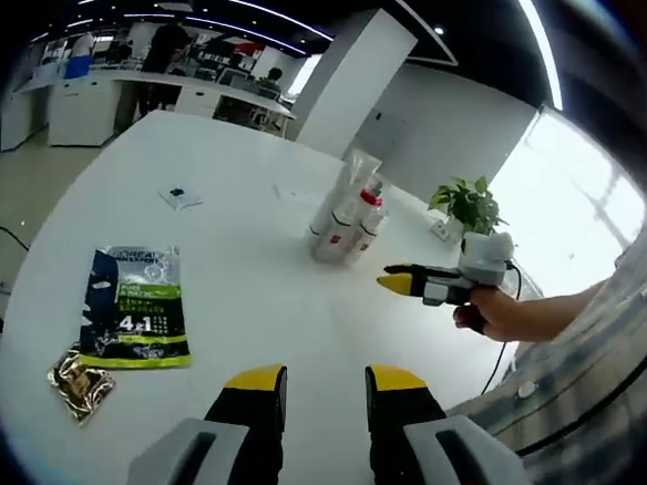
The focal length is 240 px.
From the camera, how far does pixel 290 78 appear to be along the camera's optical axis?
4.599 metres

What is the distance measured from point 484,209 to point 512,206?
156.0cm

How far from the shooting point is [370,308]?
35.9 centimetres

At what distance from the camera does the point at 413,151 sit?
2761mm

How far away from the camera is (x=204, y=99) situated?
160.5cm

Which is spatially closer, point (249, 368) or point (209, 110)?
point (249, 368)

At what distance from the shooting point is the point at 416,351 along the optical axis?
1.070ft

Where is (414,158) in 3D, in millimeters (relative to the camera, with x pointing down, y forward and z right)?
(-1102, 2751, 1179)

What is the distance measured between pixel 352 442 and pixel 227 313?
193 millimetres

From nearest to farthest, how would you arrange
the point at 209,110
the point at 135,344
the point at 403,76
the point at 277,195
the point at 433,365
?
the point at 135,344 < the point at 433,365 < the point at 277,195 < the point at 209,110 < the point at 403,76

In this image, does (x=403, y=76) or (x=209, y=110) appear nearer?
(x=209, y=110)

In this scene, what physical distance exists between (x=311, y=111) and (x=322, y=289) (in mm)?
2547

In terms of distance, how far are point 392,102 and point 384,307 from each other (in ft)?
11.759

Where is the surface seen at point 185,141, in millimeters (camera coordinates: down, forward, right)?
(-288, 524, -378)

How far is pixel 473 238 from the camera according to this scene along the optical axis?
0.896 ft

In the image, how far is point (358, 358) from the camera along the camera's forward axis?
0.268 m

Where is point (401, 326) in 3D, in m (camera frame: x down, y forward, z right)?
(0.139, 0.361, 0.132)

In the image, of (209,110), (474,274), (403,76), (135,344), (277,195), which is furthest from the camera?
(403,76)

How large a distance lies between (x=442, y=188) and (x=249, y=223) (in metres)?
1.013

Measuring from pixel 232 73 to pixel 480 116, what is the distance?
3252 millimetres

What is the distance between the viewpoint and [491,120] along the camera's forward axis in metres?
1.932

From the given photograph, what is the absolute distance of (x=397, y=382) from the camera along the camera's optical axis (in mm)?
81

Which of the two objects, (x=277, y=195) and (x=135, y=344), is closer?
(x=135, y=344)
